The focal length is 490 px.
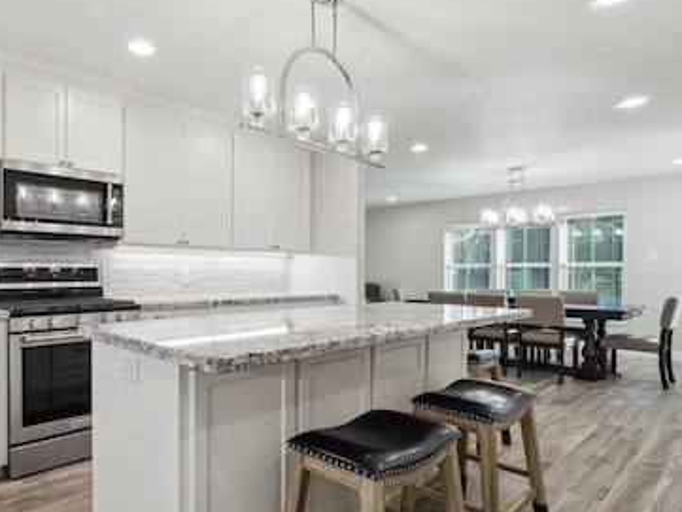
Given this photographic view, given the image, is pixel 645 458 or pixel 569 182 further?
pixel 569 182

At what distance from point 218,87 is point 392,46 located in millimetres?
1255

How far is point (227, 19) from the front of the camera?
8.13ft

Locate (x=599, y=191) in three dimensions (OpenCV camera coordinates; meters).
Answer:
(3.50, -0.88, 7.54)

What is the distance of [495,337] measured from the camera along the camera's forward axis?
587 cm

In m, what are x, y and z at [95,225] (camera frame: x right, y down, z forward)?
(-1.65, -0.20, 3.02)

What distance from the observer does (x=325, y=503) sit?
183 cm

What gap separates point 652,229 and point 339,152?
6177 mm

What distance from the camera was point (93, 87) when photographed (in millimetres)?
3072

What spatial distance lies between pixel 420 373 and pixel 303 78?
2008 millimetres

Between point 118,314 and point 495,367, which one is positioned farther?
point 495,367

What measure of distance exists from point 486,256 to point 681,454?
5564 millimetres

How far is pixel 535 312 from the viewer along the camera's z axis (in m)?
5.45

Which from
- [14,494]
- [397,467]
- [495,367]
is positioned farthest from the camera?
[495,367]

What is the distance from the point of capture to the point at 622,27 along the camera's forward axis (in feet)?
9.38

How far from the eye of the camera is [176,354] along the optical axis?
124cm

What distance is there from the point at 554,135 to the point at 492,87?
1.58 metres

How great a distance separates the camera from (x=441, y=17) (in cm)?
260

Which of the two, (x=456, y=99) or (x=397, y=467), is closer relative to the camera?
(x=397, y=467)

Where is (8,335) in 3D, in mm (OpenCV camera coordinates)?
(-1817, 432, 2386)

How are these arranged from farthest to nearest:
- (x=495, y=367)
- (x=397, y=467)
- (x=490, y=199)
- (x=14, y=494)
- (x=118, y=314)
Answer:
(x=490, y=199) > (x=495, y=367) > (x=118, y=314) > (x=14, y=494) > (x=397, y=467)

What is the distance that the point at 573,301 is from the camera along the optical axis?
6599 mm

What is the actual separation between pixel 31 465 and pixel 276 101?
2.36 meters
